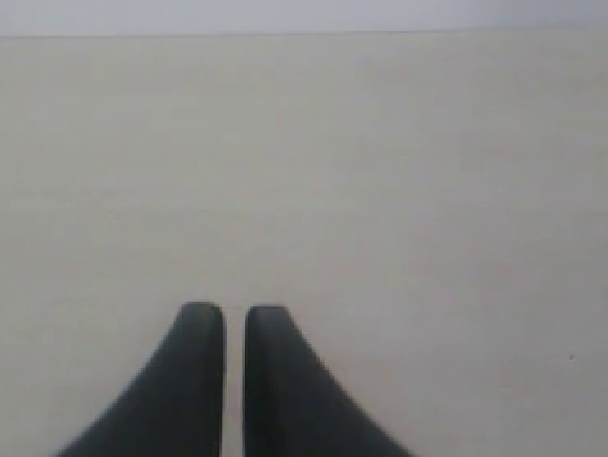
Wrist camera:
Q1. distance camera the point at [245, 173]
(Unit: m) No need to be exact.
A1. 0.49

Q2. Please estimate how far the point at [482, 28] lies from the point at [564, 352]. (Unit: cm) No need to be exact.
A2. 35

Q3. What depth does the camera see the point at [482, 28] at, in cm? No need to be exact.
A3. 65

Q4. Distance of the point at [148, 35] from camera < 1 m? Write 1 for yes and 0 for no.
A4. 1

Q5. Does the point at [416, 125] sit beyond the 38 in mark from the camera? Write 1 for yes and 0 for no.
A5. 0

